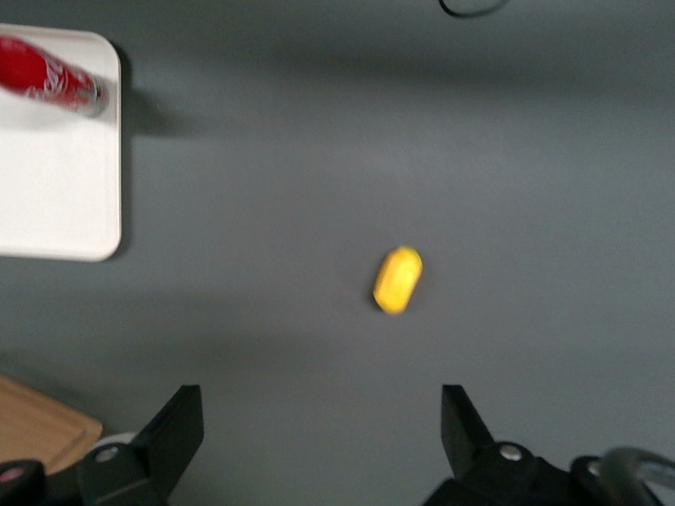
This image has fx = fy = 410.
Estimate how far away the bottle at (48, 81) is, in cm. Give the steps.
Physical span ≈ 4.4 cm
Opposite edges: (42, 101), (57, 58)
Span in pixels = sqrt((57 - 42)^2 + (101 - 58)^2) = 46 px
Distance from the camera = focal length * physical span / span in pixels = 410 * 4.4 / 46 = 39.2 cm
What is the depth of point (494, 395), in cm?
56.8
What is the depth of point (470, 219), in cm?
53.1
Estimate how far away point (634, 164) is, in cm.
53.3
